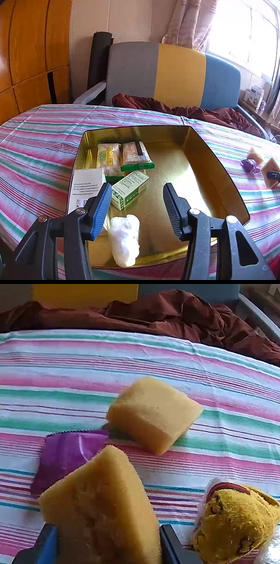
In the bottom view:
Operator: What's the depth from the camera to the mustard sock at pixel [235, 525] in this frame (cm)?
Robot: 12.7 cm
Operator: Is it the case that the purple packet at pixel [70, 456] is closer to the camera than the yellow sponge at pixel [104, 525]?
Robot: no
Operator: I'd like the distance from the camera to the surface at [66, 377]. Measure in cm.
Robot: 26.3 cm
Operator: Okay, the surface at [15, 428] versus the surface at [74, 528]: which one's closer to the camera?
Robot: the surface at [74, 528]
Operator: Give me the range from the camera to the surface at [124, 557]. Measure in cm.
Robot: 9.1 cm
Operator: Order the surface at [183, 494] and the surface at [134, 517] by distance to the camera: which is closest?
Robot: the surface at [134, 517]
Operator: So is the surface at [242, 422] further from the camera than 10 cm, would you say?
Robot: yes
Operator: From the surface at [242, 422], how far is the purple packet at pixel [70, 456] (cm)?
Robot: 20.3 cm
